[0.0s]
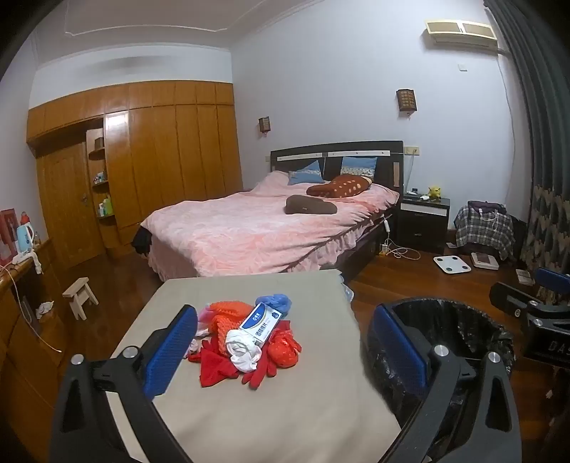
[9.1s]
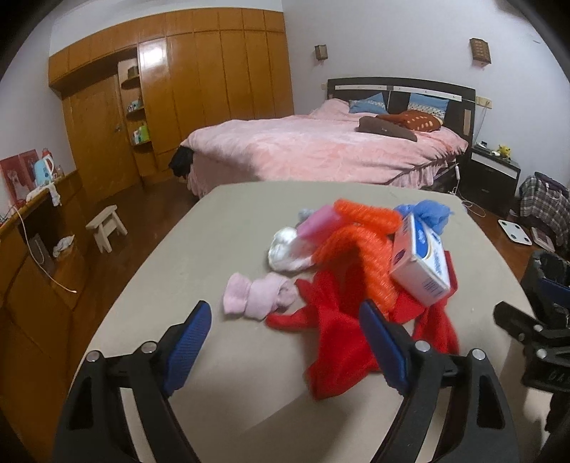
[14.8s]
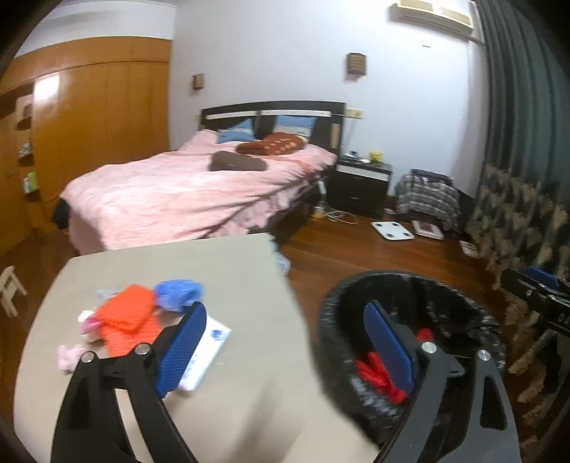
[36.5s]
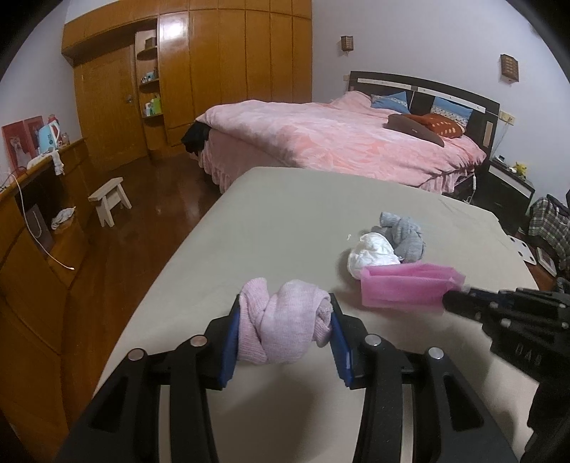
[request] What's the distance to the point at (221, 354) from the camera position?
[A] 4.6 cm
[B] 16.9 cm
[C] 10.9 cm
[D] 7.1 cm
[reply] D
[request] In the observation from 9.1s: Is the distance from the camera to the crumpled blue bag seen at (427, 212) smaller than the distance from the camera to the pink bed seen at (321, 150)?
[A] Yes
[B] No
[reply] A
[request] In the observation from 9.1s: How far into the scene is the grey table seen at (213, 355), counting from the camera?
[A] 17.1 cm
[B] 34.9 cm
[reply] A
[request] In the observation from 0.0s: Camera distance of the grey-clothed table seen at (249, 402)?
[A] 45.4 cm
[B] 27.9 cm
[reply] B
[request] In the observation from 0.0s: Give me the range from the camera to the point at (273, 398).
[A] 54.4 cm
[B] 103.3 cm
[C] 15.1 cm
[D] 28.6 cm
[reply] D
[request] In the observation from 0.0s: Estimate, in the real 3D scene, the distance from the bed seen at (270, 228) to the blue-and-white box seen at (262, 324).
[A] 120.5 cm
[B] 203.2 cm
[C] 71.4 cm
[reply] C
